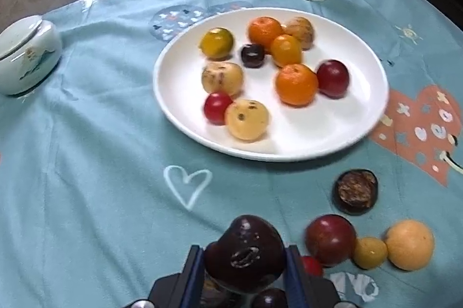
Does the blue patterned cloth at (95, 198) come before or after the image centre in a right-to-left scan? after
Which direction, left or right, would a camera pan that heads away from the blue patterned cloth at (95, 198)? right
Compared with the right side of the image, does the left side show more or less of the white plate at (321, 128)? less
